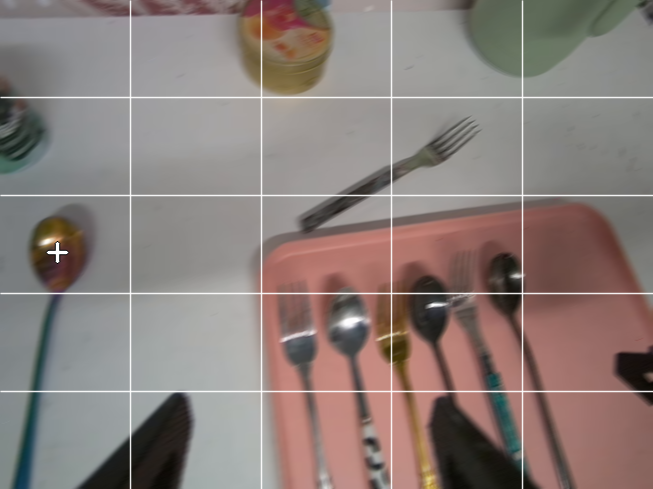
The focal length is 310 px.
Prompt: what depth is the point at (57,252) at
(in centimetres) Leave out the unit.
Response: 23.7

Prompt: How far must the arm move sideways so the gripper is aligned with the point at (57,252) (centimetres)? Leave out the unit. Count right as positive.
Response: -19.8

